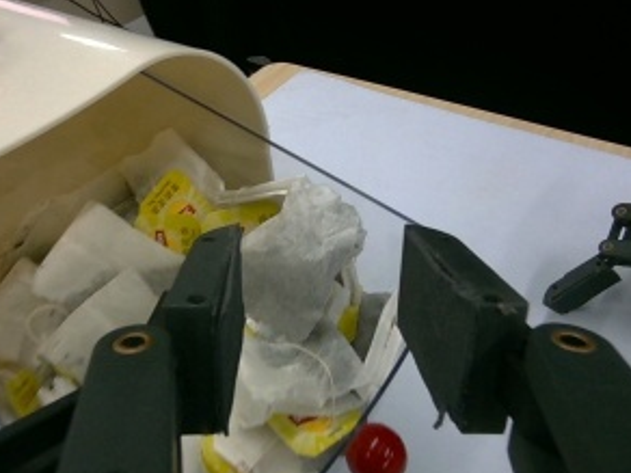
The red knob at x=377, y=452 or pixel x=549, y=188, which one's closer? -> red knob at x=377, y=452
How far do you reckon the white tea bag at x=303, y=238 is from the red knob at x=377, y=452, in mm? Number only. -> 63
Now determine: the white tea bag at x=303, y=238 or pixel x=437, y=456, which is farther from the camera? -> pixel x=437, y=456
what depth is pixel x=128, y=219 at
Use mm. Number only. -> 194
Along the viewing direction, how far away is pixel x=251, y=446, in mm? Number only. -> 132
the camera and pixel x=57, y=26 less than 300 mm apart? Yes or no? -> yes
